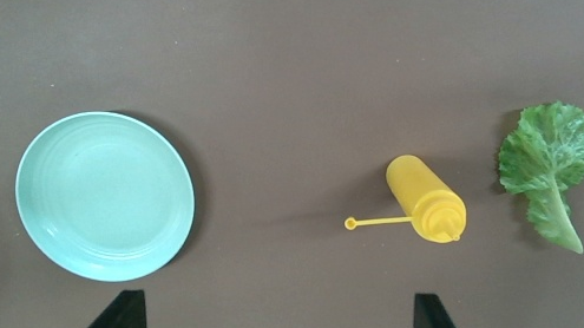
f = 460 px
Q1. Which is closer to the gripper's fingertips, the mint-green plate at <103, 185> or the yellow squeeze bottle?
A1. yellow squeeze bottle

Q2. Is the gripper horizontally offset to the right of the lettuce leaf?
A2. No.

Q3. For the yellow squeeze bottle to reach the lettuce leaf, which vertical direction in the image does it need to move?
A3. up

